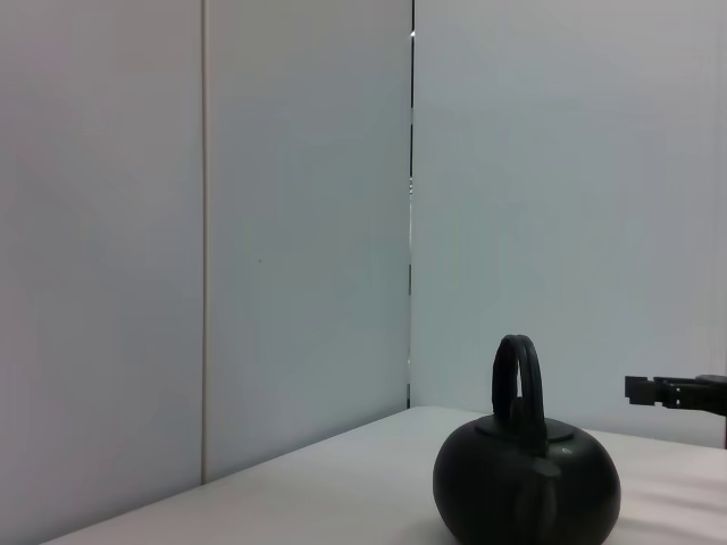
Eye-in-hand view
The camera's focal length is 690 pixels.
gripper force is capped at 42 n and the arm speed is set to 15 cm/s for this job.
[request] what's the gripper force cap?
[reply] it's 42 n
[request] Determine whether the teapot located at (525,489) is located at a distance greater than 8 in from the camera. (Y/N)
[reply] Y
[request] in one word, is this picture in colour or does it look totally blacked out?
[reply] colour
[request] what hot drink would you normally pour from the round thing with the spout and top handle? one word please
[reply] tea
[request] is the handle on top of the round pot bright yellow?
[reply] no, the handle is black.
